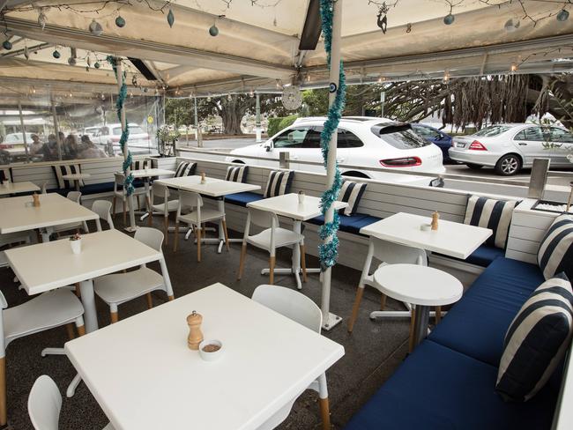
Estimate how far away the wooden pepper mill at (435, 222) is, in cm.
269.1
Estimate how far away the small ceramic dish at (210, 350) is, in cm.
128.2
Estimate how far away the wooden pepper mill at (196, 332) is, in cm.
131.2
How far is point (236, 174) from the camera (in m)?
5.602
